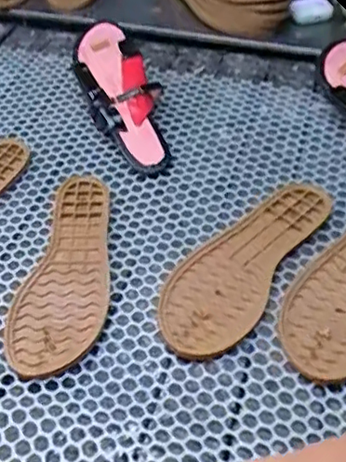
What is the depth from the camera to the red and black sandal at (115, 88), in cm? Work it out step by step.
Edge pixels: (82, 34), (166, 166)
Physical size parallel to the image plane ≈ 18.9 cm
Apparent size = √((166 - 82)² + (166 - 34)²) = 156 px
Focal length ≈ 600 px
Depth = focal length · physical size / apparent size = 600 · 18.9 / 156 = 72.7 cm
